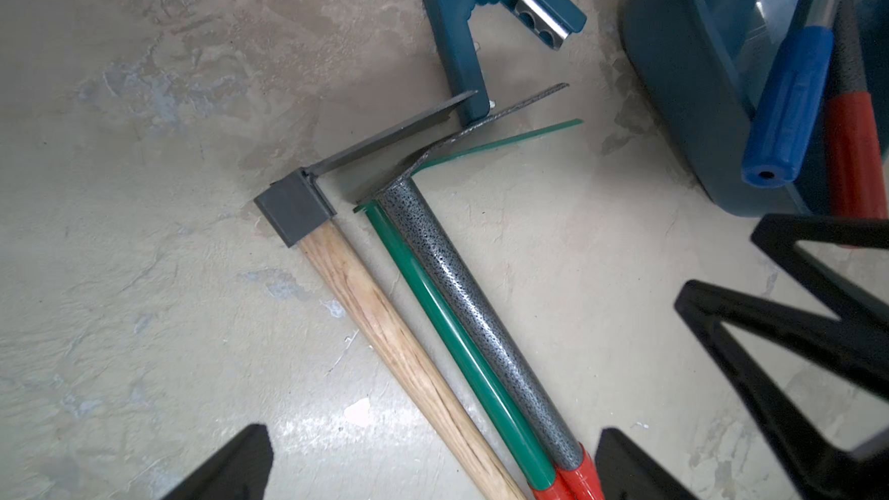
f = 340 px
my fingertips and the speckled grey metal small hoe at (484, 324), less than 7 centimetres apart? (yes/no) No
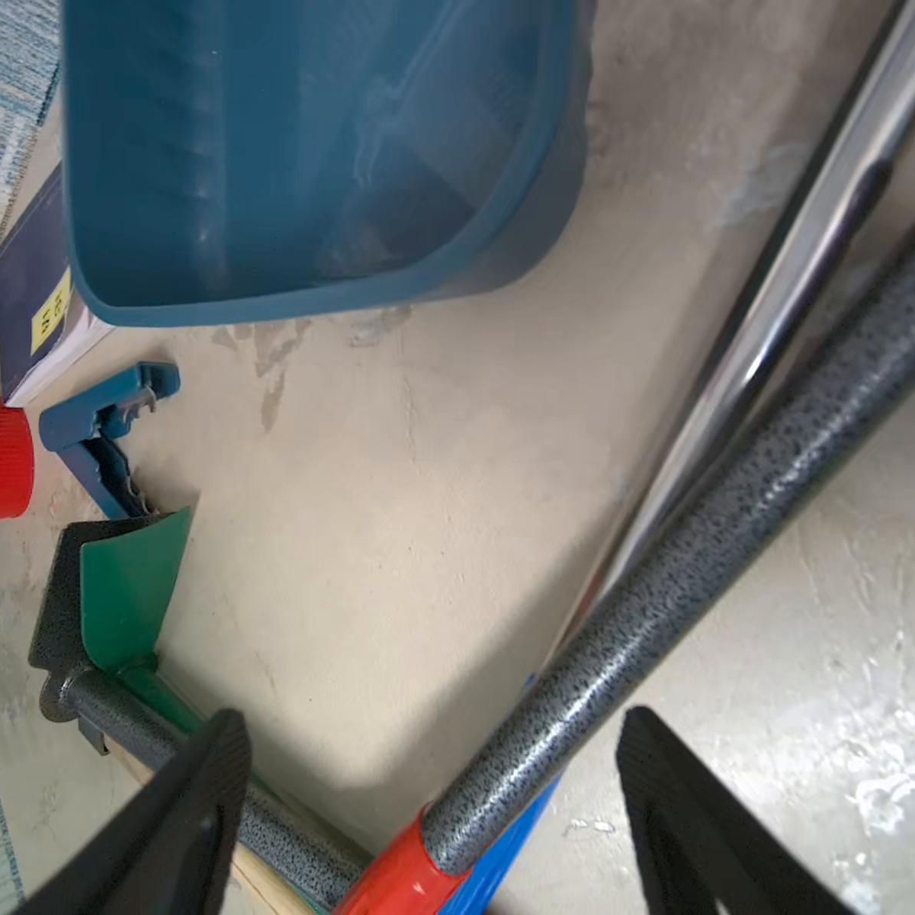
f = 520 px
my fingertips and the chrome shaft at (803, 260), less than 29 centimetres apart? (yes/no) Yes
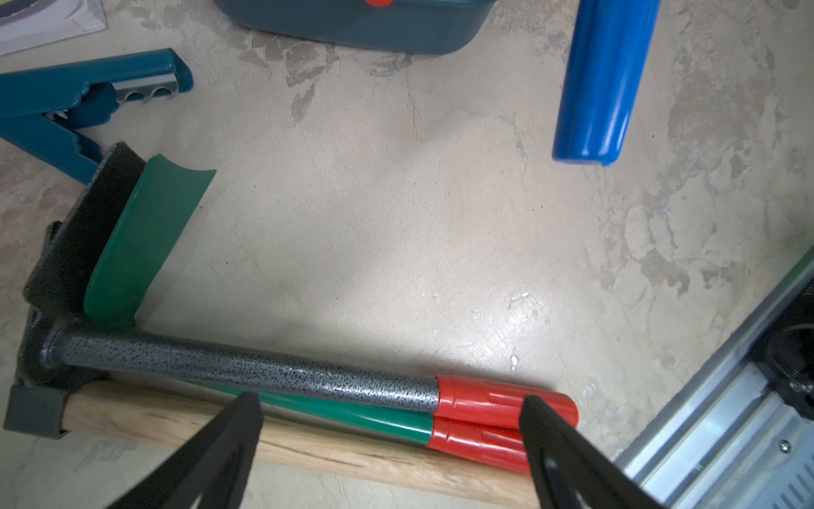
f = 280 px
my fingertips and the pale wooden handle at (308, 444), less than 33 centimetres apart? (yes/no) Yes
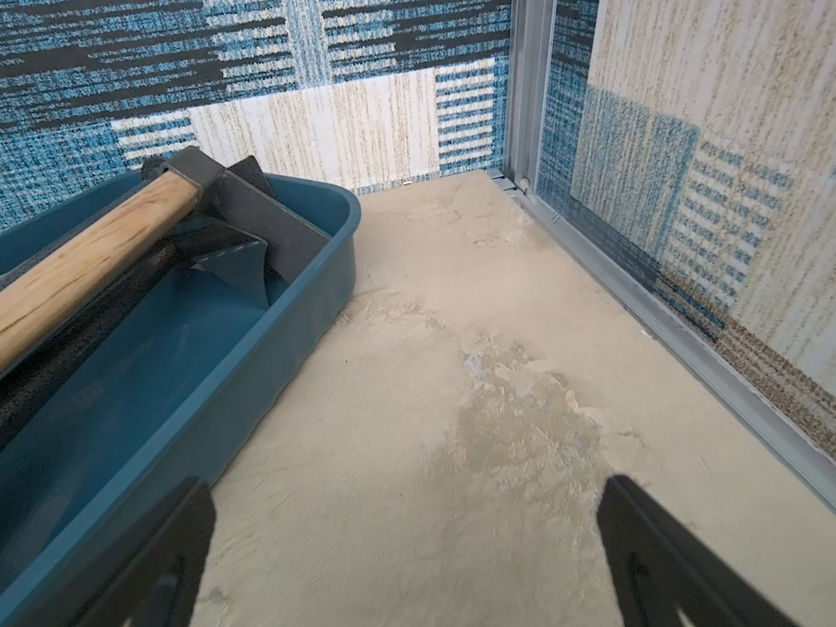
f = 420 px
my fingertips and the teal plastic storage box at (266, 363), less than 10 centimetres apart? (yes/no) No
